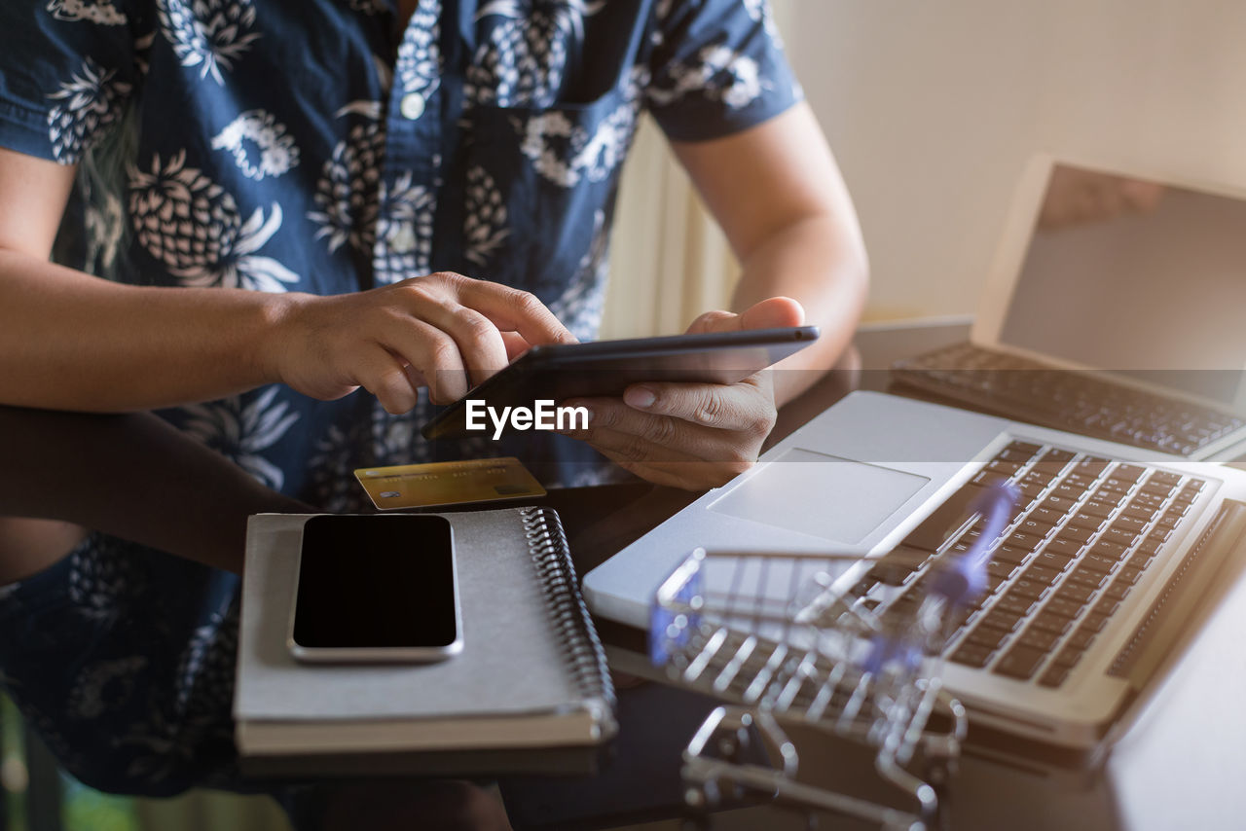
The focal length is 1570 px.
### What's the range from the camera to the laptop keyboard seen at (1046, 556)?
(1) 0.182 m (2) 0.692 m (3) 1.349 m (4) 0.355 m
2

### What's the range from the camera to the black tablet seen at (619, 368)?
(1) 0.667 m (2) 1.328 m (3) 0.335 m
1

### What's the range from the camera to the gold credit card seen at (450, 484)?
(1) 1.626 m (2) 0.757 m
2

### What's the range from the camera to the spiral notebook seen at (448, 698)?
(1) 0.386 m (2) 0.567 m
2

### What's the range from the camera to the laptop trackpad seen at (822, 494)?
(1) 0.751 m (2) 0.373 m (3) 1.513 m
1

